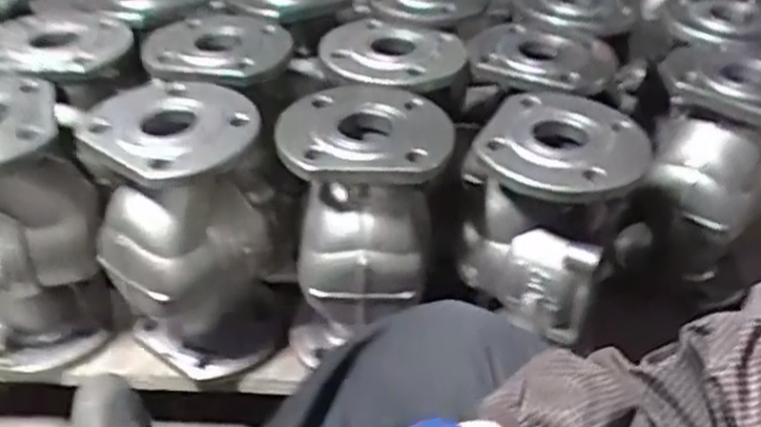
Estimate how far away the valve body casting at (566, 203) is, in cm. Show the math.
Endpoints: (603, 104), (514, 322)
True size: about 23.2 cm
Apparent size = sqrt((603 - 514)^2 + (322 - 104)^2) = 235 px
Focal length: about 740 px
Depth = focal length * true size / apparent size = 740 * 23.2 / 235 = 73.1 cm
